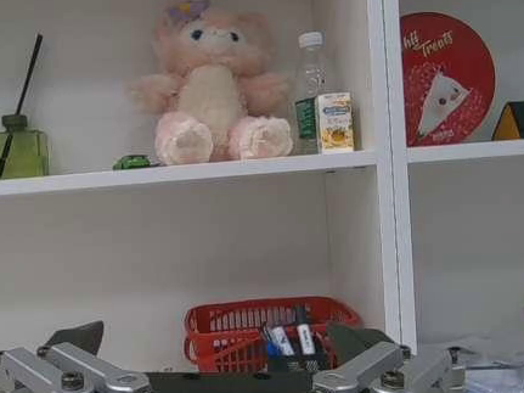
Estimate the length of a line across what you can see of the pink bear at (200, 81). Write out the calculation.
Actual size: about 21.9 cm
Edges: (132, 87), (279, 75)
Size in the image = sqrt((279 - 132)^2 + (87 - 75)^2) = 147 px
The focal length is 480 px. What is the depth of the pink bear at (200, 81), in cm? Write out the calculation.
Distance = focal length * actual size / size in the image = 480 * 21.9 / 147 = 71.5 cm
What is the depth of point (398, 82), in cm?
57.6
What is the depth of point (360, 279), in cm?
68.0
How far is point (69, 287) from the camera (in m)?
0.829
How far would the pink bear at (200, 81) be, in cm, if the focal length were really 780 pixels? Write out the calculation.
Distance = focal length * actual size / size in the image = 780 * 21.9 / 147 = 116.2 cm
